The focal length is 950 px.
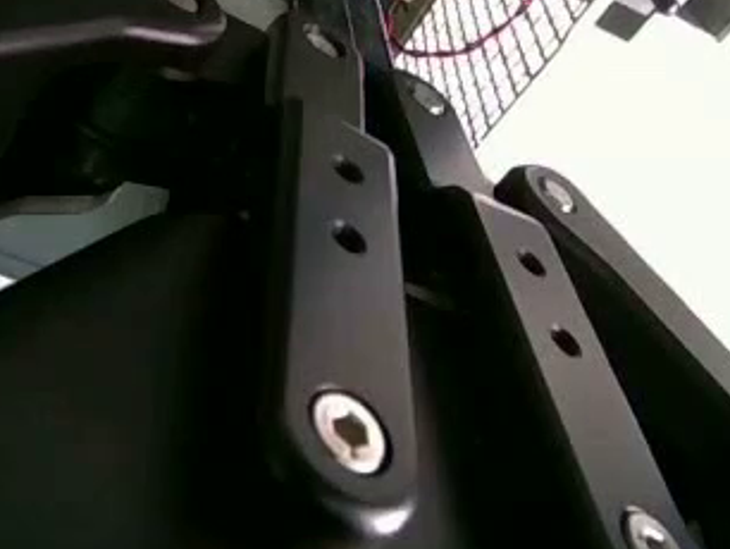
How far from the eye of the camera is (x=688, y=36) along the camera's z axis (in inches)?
15.95

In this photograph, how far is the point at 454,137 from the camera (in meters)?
0.13

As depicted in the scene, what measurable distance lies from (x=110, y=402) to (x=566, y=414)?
0.04 m

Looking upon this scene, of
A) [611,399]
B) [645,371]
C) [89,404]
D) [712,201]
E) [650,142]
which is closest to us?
[89,404]

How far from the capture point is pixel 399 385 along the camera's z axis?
77 mm

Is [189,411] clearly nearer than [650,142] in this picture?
Yes

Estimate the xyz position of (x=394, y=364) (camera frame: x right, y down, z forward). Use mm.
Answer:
(2, 7, 78)

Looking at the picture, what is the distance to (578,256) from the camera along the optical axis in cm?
12.2

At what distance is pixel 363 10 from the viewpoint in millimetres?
145

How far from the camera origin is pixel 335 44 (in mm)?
126

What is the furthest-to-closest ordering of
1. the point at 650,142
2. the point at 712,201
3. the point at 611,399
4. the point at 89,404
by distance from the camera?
the point at 712,201
the point at 650,142
the point at 611,399
the point at 89,404

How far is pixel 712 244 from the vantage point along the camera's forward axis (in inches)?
19.63

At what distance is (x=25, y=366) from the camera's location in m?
0.07

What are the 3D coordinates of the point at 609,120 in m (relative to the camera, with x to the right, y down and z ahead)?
(0.109, -0.070, 0.438)

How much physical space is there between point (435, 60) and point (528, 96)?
0.09 metres

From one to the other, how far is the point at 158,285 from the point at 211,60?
4.0 cm

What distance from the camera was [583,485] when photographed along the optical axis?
0.08 meters

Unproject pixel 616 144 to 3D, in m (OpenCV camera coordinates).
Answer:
(0.114, -0.061, 0.448)

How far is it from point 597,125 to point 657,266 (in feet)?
0.33

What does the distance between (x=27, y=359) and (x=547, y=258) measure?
0.197 ft

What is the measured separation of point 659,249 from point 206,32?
424mm

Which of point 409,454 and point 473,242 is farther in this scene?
point 473,242

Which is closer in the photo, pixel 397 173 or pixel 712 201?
pixel 397 173
